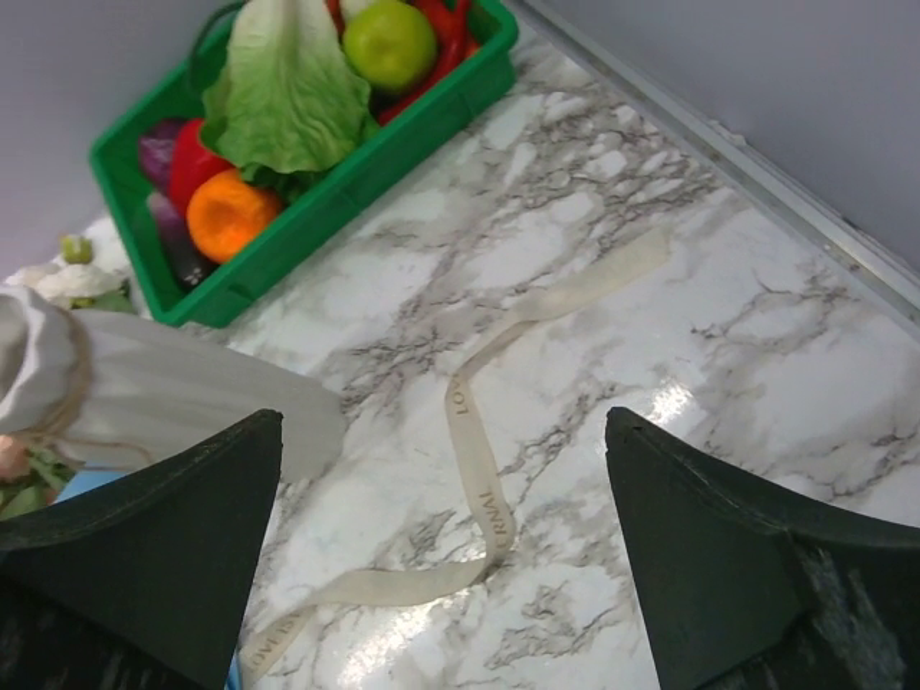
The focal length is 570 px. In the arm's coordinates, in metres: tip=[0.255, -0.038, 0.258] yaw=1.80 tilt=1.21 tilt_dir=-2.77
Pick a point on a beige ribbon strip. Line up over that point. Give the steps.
Beige ribbon strip: at (371, 588)
Where the gripper would land: (581, 486)
Gap right in the image ≈ -0.152 m
Gap up in the image ≈ -0.067 m
Image right, in the arm's axes = (cos(yaw), sin(yaw)) = (cos(1.80), sin(1.80)) = (-0.227, 0.974)
Image up, in the arm's axes = (-sin(yaw), cos(yaw)) = (-0.974, -0.227)
Move = gap right * image right + gap up * image up = -0.152 * (-0.227, 0.974) + (-0.067) * (-0.974, -0.227) = (0.100, -0.133) m
Goal = tip + move = (0.255, -0.038) + (0.100, -0.133) = (0.355, -0.171) m
Distance to move = sqrt(0.100^2 + (-0.133)^2) = 0.166 m
Lined up already (within 0.02 m)? 0.166 >= 0.02, so no
